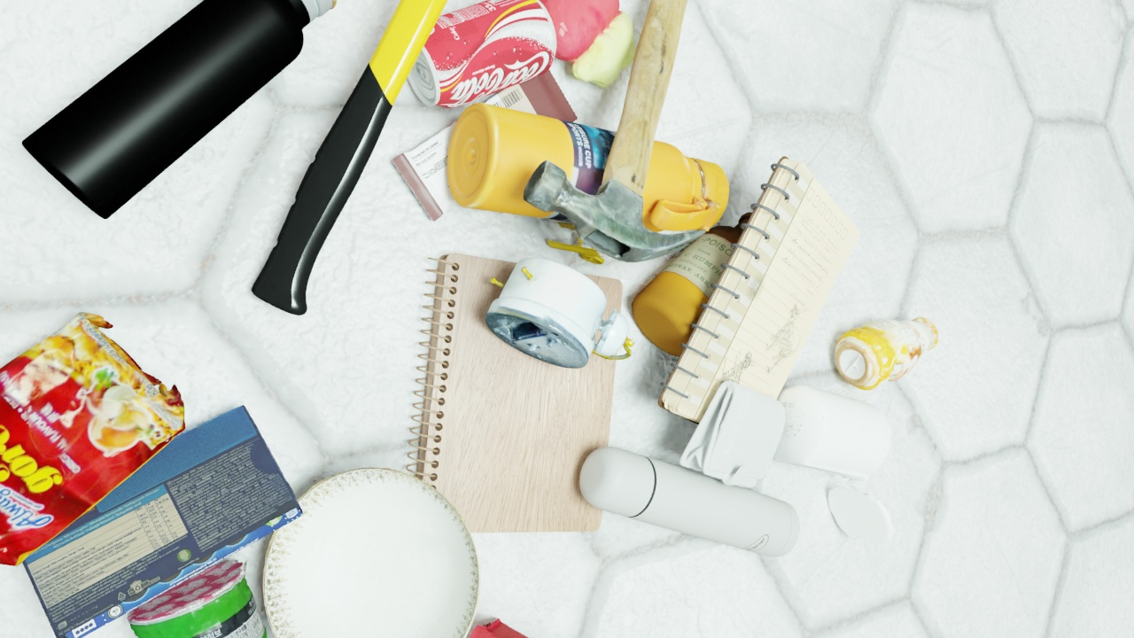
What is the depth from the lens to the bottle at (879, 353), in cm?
81.3
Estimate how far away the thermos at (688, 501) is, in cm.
69.3
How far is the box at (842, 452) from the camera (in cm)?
76.9
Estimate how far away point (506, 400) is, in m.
0.636
